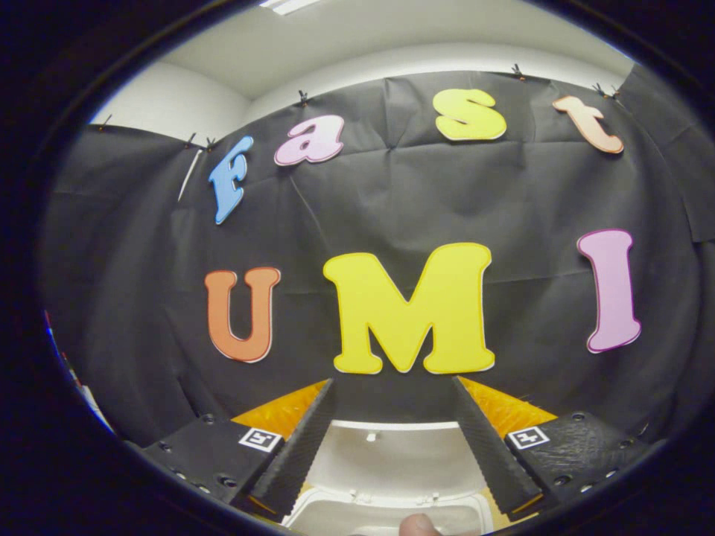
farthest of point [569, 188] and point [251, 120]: point [251, 120]
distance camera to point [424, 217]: 46 cm
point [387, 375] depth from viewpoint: 46 cm
